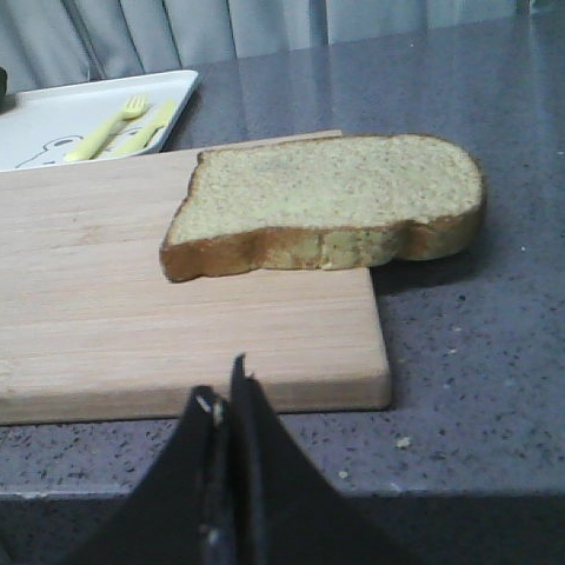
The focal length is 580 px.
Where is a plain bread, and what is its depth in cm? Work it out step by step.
Pixel: (332, 206)
Opposite edges: (175, 213), (484, 189)
Span in the image = √((484 - 175)² + (213 - 189)²) = 310 px
Physical span ≈ 14.1 cm
Distance = focal length · physical span / span in the image = 580 · 14.1 / 310 = 26.4 cm
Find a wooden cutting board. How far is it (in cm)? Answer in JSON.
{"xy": [80, 294], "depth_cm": 26.6}
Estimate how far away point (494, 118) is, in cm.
41.2
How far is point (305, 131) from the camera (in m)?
0.457
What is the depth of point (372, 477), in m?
0.176
